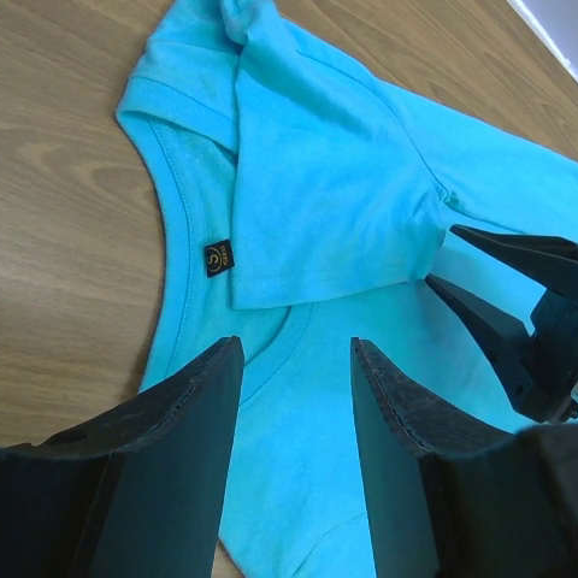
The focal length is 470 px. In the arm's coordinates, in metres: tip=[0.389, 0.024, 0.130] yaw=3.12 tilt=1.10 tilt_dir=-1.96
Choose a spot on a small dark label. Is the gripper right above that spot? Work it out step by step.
Small dark label: at (218, 255)
Where the gripper would land: (172, 345)
Error right in the picture ≈ 0.022 m
Error up in the picture ≈ 0.047 m
Picture right, in the arm's axes = (cos(yaw), sin(yaw)) = (cos(3.12), sin(3.12)) = (-1.000, 0.022)
Picture up, in the arm's axes = (-sin(yaw), cos(yaw)) = (-0.022, -1.000)
Move = error right · picture right + error up · picture up = 0.022 · (-1.000, 0.022) + 0.047 · (-0.022, -1.000) = (-0.023, -0.047) m
New position = tip + move = (0.389, 0.024) + (-0.023, -0.047) = (0.366, -0.023) m
Distance to move = √((-0.023)² + (-0.047)²) = 0.052 m
Lined up (within 0.02 m)? 0.052 ≥ 0.02, so no
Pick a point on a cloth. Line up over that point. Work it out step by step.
Cloth: at (332, 175)
Where the gripper would land: (172, 345)
Error right in the picture ≈ 0.100 m
Error up in the picture ≈ 0.108 m
Picture right, in the arm's axes = (cos(yaw), sin(yaw)) = (cos(3.12), sin(3.12)) = (-1.000, 0.022)
Picture up, in the arm's axes = (-sin(yaw), cos(yaw)) = (-0.022, -1.000)
Move = error right · picture right + error up · picture up = 0.100 · (-1.000, 0.022) + 0.108 · (-0.022, -1.000) = (-0.102, -0.106) m
New position = tip + move = (0.389, 0.024) + (-0.102, -0.106) = (0.287, -0.082) m
Distance to move = √((-0.102)² + (-0.106)²) = 0.147 m
Lined up already (within 0.02 m)? 0.147 ≥ 0.02, so no
